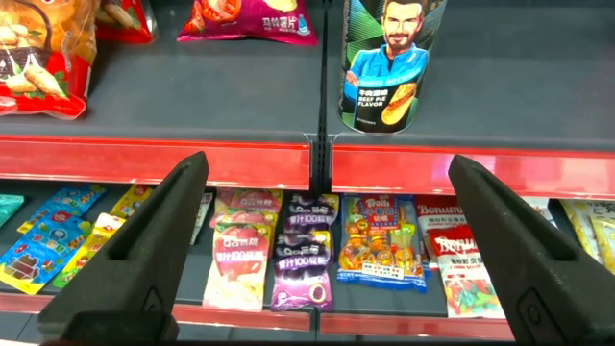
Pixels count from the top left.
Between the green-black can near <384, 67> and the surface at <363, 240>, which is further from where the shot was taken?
surface at <363, 240>
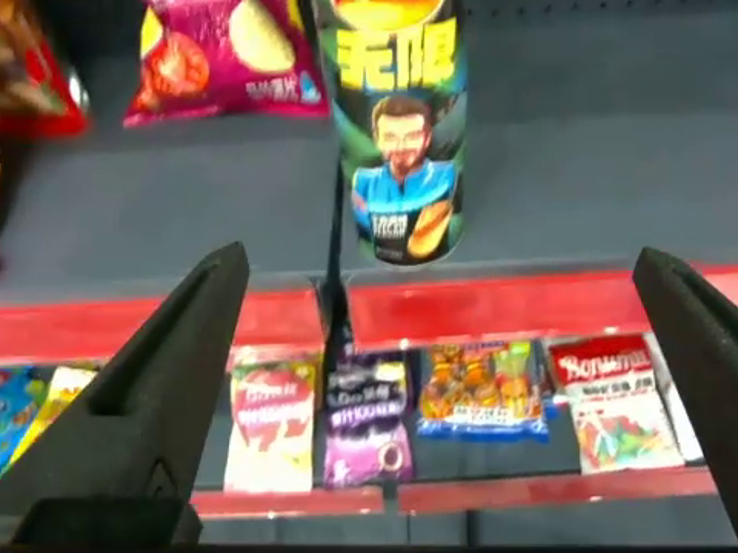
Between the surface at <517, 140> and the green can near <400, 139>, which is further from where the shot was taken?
surface at <517, 140>
